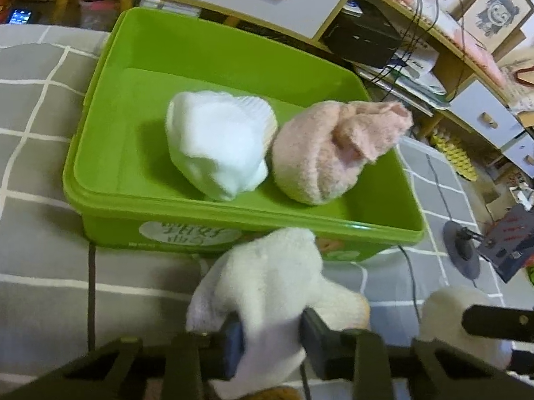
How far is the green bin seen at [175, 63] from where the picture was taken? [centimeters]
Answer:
27 cm
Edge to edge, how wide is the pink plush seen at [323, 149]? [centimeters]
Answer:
7 cm
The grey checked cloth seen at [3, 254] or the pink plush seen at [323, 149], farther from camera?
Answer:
The pink plush
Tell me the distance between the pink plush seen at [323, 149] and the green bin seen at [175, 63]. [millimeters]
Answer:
170 mm
